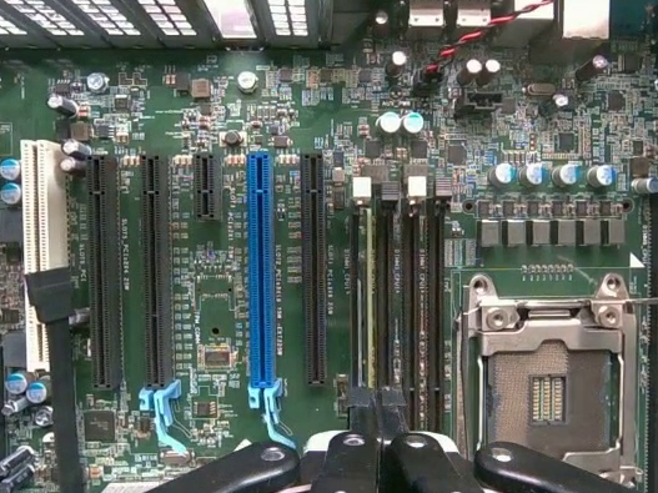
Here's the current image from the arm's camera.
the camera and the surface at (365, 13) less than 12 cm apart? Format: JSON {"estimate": false}
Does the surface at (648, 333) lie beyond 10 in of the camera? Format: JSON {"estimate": false}
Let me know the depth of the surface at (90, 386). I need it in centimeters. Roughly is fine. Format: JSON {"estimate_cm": 20}
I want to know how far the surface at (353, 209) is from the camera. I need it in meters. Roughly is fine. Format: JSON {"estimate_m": 0.19}
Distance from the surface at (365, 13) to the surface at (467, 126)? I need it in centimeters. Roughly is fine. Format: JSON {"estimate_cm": 6}
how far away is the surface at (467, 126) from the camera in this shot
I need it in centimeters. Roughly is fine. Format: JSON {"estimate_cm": 20}
